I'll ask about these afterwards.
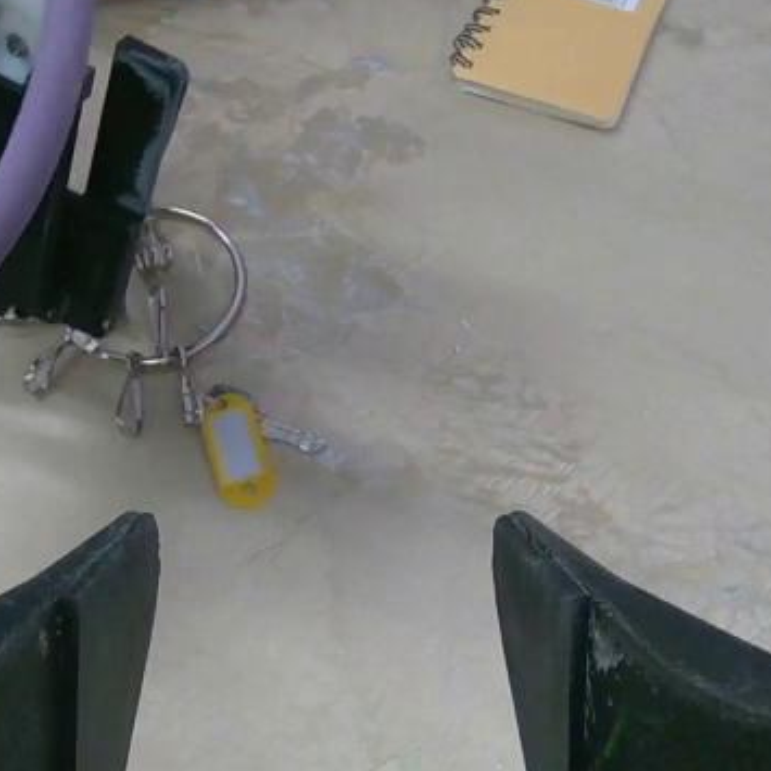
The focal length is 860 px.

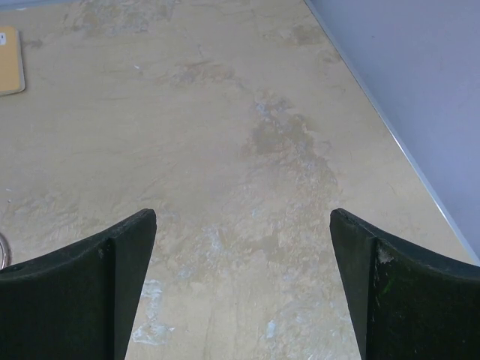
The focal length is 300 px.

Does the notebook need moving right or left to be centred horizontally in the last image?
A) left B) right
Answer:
B) right
